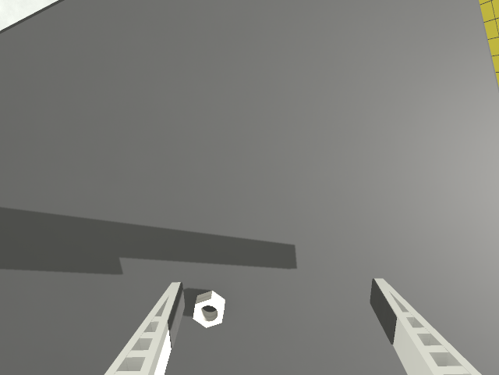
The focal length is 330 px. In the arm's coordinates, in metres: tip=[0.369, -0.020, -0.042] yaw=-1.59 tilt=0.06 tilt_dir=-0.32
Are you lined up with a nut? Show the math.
Nut: pixel (209, 316)
Where the gripper would land: (273, 267)
Offset right in the picture ≈ -0.037 m
Offset up in the picture ≈ -0.028 m
Picture right, in the arm's axes = (cos(yaw), sin(yaw)) = (cos(-1.59), sin(-1.59)) = (-0.019, -1.000)
Picture up, in the arm's axes = (-sin(yaw), cos(yaw)) = (1.000, -0.019)
Move = offset right × picture right + offset up × picture up = -0.037 × (-0.019, -1.000) + (-0.028) × (1.000, -0.019) = (-0.027, 0.038) m
New position = tip + move = (0.369, -0.020) + (-0.027, 0.038) = (0.342, 0.018) m
Distance to move = √((-0.027)² + 0.038²) = 0.047 m
Lined up (within 0.02 m)? 0.047 ≥ 0.02, so no
